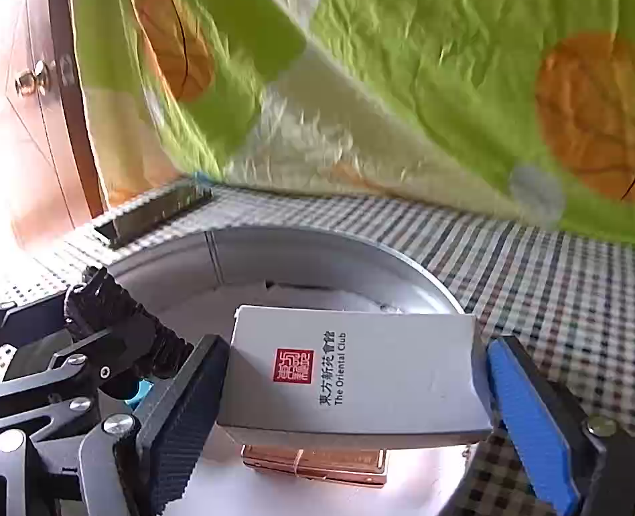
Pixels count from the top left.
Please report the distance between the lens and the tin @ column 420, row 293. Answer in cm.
24.1 centimetres
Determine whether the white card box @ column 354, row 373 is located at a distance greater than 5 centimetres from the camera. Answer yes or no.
yes
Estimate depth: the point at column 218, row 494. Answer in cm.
18.7 centimetres
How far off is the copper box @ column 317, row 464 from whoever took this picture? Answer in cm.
18.5 centimetres
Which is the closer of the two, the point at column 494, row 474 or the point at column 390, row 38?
the point at column 494, row 474
